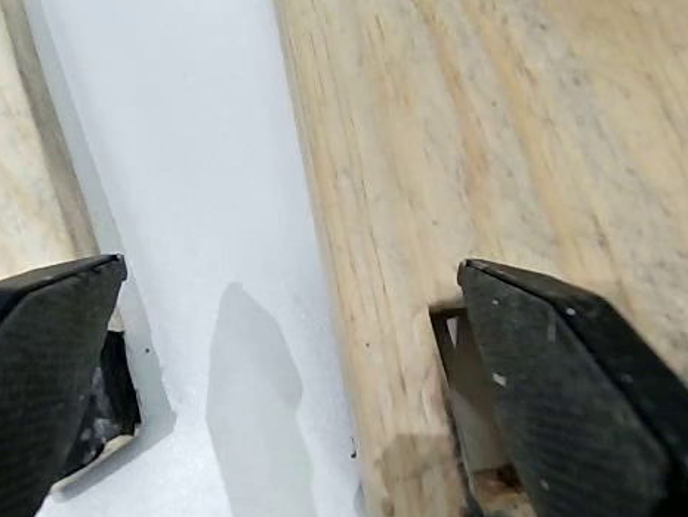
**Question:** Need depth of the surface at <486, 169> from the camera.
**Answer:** 4.6 inches

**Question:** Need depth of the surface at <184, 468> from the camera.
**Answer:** 4.6 inches

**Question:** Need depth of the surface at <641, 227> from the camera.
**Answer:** 4.4 inches

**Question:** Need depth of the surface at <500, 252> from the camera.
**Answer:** 4.3 inches

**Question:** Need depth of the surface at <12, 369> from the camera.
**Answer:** 2.4 inches

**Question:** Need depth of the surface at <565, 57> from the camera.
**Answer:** 5.0 inches

